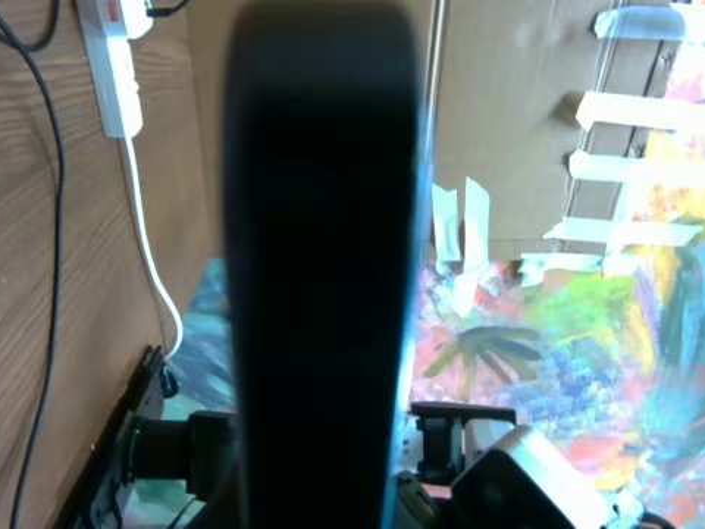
Where along the depth axis is the spot at pixel 585,262, counting from the camera? Roughly is fine. Answer in a sentence.
Answer:
Along the camera's viewing axis, the spot at pixel 585,262 is 109 cm out.
Given the spot at pixel 138,156 and the spot at pixel 476,252, return the one farther from the camera. Answer in a sentence.
Answer:
Between the spot at pixel 138,156 and the spot at pixel 476,252, the one lying at greater depth is the spot at pixel 476,252.
Give the depth of the spot at pixel 168,396 relative to the camera. Roughly is fine. Answer in a sentence.
Answer:
Along the camera's viewing axis, the spot at pixel 168,396 is 64 cm out.
Which is nearest the camera out of the spot at pixel 523,457 and the spot at pixel 184,303? Answer in a sentence.
Answer:
For the spot at pixel 523,457 versus the spot at pixel 184,303, closer to the camera is the spot at pixel 523,457.
Please tell me the depth of the spot at pixel 481,43 as seen from the camera. Roughly is fine. Answer in a sentence.
Answer:
From where the picture was taken, the spot at pixel 481,43 is about 86 cm away.
How far would I have to move to get from the spot at pixel 481,43 to the spot at pixel 184,303 in a straight line? Roughly is fine. Answer in a sentence.
Answer:
Taking depth into account, the spot at pixel 481,43 and the spot at pixel 184,303 are 69 cm apart.
Quick check: how far is the spot at pixel 523,457 from the spot at pixel 138,156? Roughly is fine. Answer in a sentence.
Answer:
Taking depth into account, the spot at pixel 523,457 and the spot at pixel 138,156 are 57 cm apart.
